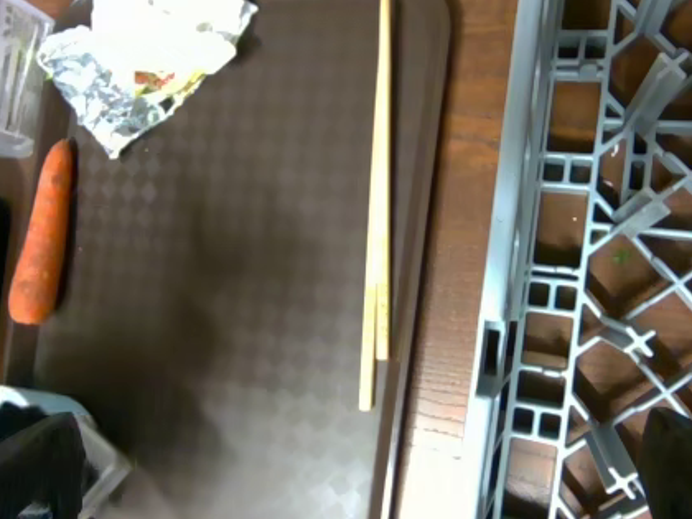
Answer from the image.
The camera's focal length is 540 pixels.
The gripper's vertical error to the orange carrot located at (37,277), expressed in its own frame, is 9cm down.
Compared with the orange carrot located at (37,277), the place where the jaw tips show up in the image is lower.
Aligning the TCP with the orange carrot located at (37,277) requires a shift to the left.
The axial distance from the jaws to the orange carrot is 26cm.
